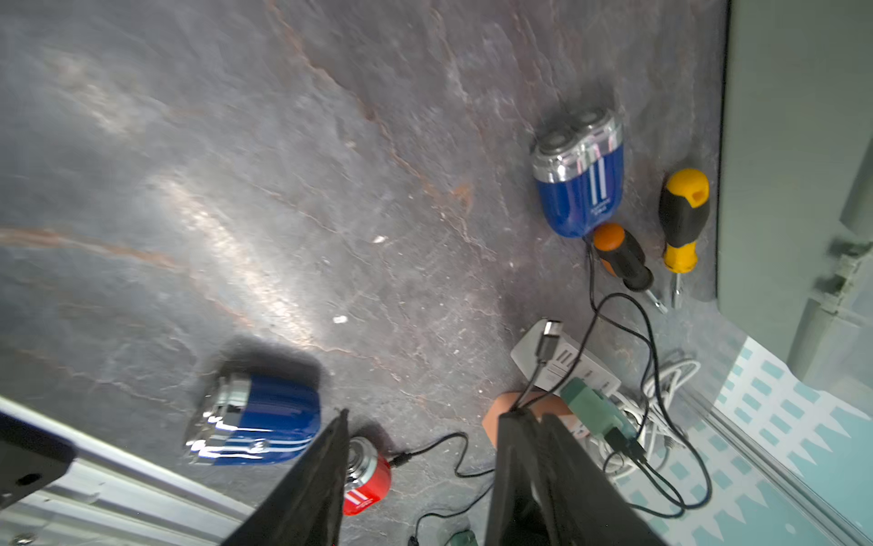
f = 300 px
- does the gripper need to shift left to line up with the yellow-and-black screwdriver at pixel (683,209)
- no
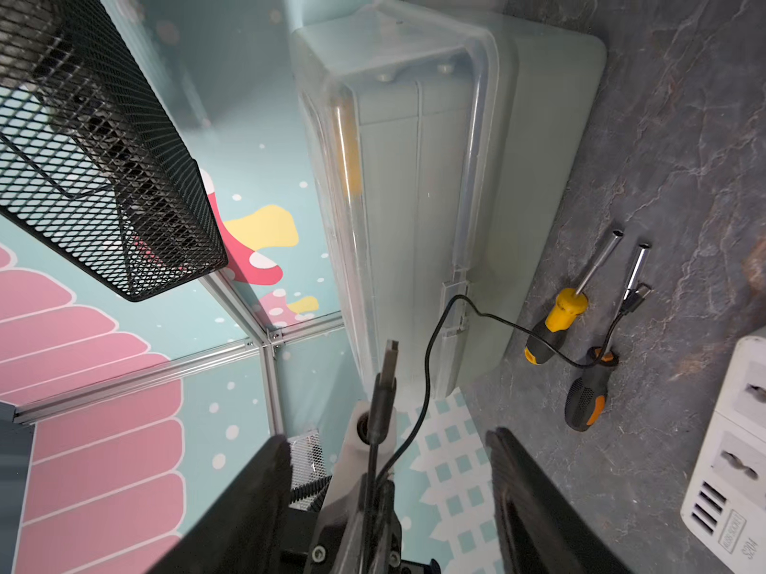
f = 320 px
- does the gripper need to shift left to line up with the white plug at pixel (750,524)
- no
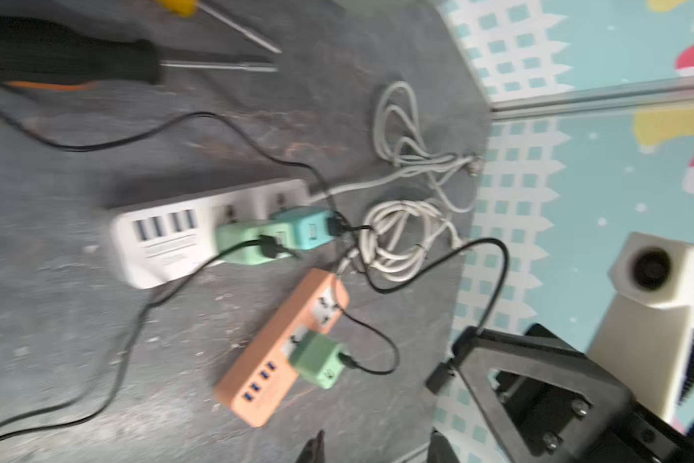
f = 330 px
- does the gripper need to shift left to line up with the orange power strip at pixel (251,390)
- yes
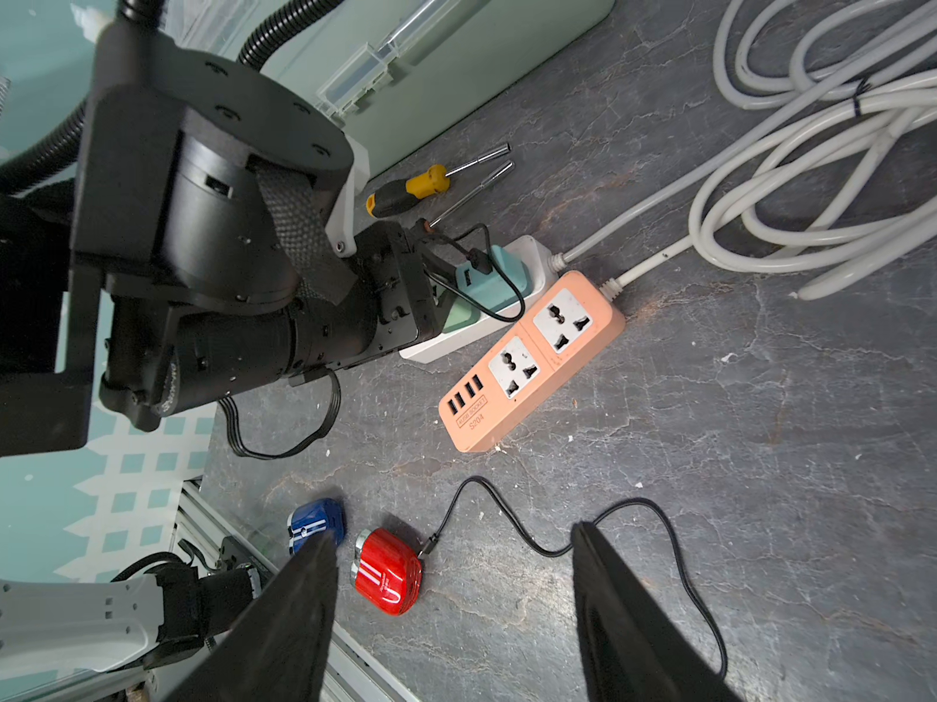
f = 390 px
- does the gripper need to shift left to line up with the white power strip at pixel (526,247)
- no
